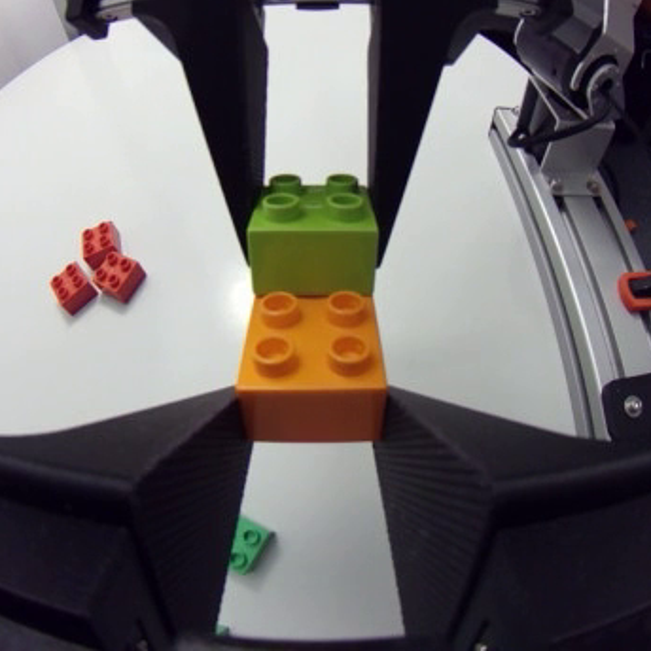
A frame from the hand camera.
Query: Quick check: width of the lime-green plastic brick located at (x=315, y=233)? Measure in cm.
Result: I'd say 3.0 cm.
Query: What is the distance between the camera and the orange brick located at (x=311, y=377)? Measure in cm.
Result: 9.0 cm from the camera.
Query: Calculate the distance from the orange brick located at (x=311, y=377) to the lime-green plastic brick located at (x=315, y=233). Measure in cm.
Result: Just about 3.3 cm.
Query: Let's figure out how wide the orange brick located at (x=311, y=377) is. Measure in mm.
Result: I'd estimate 31 mm.
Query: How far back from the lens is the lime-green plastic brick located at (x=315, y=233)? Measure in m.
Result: The camera is 0.101 m from the lime-green plastic brick located at (x=315, y=233).
